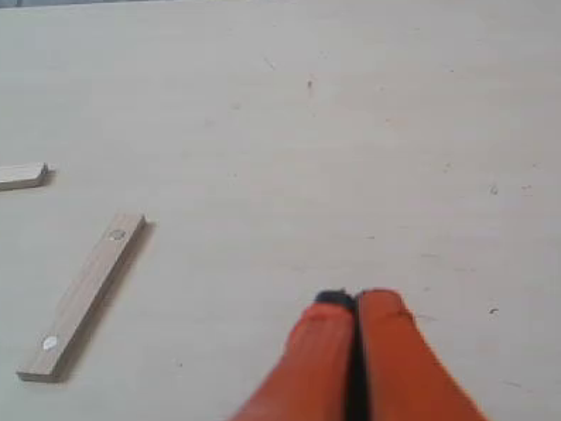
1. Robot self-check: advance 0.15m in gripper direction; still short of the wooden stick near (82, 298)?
yes
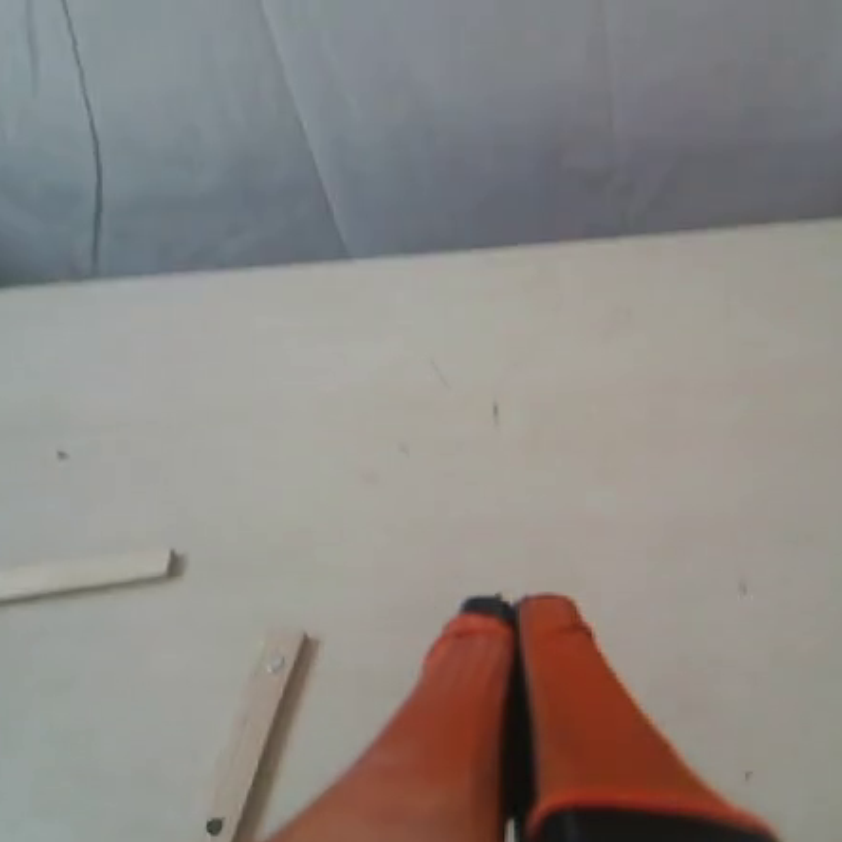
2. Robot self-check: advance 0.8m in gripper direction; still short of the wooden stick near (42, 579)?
no
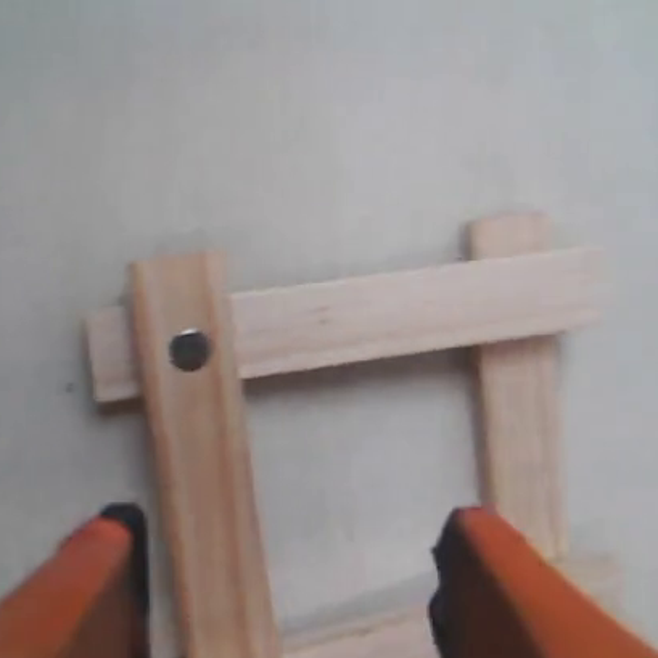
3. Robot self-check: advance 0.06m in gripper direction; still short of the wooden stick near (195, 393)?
no
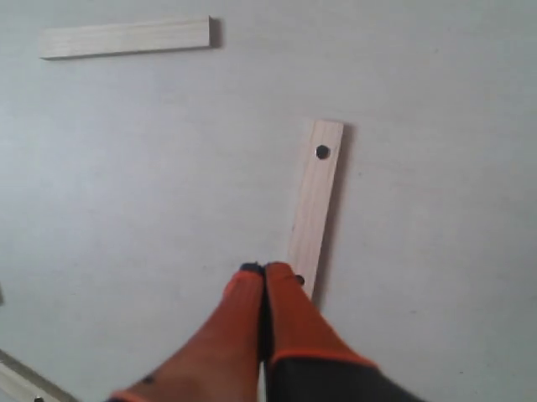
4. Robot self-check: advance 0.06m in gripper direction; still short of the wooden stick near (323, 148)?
yes
